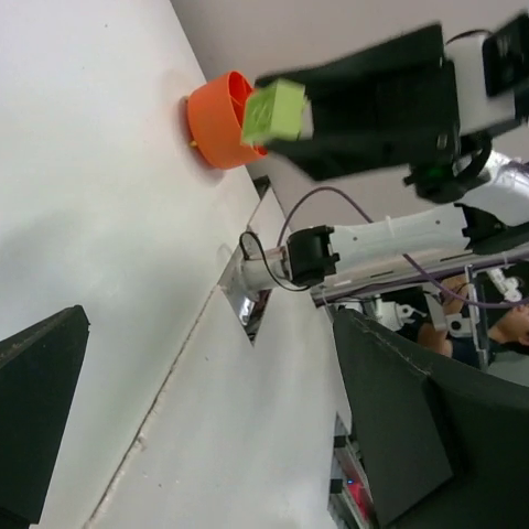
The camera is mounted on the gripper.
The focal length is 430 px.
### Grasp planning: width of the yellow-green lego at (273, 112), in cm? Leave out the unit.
3.8

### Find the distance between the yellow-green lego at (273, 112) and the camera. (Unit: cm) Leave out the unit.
26.2

